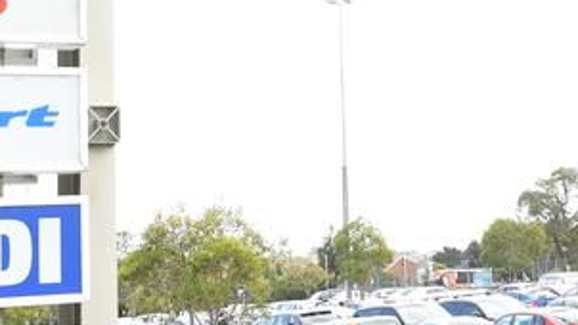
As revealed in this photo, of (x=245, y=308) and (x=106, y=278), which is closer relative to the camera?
(x=106, y=278)

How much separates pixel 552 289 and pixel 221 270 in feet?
104

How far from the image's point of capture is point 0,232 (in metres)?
4.10

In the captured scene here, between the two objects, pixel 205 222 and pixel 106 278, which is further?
pixel 205 222

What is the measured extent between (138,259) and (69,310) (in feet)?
71.6

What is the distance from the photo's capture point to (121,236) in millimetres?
30244

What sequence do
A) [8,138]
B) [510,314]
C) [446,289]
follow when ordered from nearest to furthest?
[8,138] < [510,314] < [446,289]

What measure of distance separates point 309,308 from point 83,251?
38551 millimetres

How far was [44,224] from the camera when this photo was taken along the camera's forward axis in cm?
417

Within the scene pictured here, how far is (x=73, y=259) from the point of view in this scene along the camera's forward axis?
13.7 ft

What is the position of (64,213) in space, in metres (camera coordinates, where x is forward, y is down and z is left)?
(4.20, 0.22, 0.96)

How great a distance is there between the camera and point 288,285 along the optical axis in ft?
235

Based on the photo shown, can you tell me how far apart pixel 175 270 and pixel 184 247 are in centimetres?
65

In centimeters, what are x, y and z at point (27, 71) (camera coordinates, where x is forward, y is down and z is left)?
(421, -39, 112)

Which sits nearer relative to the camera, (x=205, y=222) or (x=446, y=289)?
(x=205, y=222)

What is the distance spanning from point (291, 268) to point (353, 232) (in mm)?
20758

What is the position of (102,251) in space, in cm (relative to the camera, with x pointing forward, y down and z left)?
(432, 39, 82)

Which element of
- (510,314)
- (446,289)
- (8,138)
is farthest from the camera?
(446,289)

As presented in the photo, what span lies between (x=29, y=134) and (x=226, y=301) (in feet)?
74.5

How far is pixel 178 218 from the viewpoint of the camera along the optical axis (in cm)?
2622

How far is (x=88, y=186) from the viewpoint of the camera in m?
4.36

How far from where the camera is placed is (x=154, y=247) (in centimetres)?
2589

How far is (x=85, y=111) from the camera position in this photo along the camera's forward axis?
426 cm
